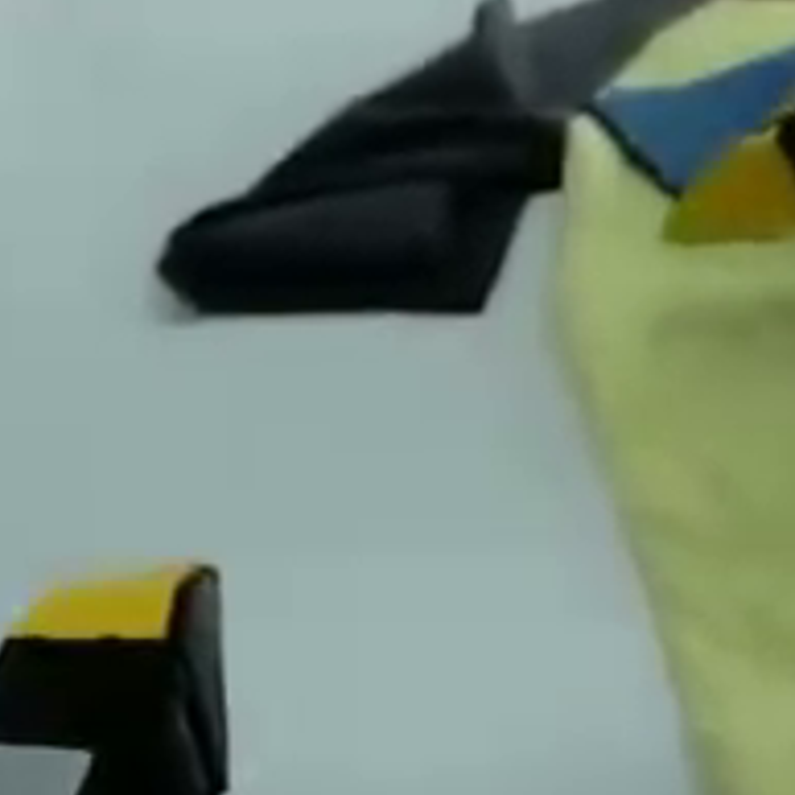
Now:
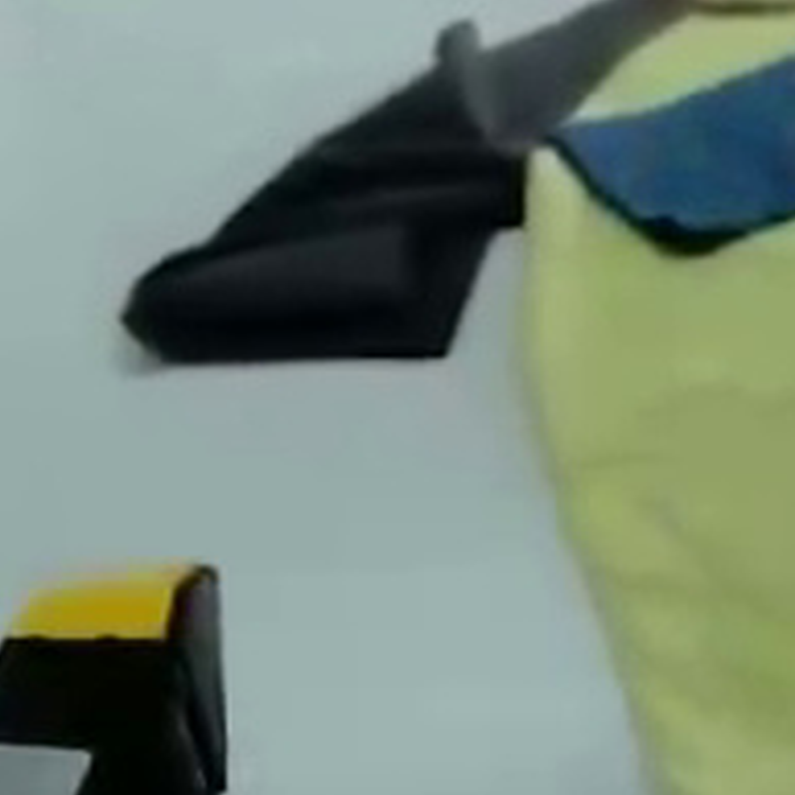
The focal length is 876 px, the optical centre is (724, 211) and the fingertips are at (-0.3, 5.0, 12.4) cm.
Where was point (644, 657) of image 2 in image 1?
[679, 609]
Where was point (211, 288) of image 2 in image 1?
[248, 239]
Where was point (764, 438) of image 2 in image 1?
out of view
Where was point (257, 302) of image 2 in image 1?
[294, 255]
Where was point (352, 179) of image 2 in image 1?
[390, 139]
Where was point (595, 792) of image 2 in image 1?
[627, 741]
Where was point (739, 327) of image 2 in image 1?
[770, 292]
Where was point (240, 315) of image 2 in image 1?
[277, 266]
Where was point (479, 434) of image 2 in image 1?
[515, 390]
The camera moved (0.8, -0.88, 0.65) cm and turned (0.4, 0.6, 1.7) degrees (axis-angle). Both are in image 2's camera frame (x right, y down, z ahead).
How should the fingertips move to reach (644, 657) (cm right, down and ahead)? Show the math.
In image 1: (679, 609)
Lens distortion: too large to triangulate
Depth by eye ≈ 17.8 cm
Right of the camera ≈ -1.8 cm
Down from the camera ≈ 10.0 cm
From the fingertips = (right, down, depth) − fingertips = (-1.8, 10.0, 17.8) − (-0.3, 5.0, 12.4) = (-1.5, 5.0, 5.4) cm
Between the fingers? no
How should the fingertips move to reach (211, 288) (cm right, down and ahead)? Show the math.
In image 1: (248, 239)
Lens distortion: too large to triangulate
Depth by eye ≈ 24.9 cm
Right of the camera ≈ -16.7 cm
Down from the camera ≈ 2.5 cm
From the fingertips = (right, down, depth) − fingertips = (-16.7, 2.5, 24.9) − (-0.3, 5.0, 12.4) = (-16.4, -2.5, 12.5) cm
Between the fingers? no
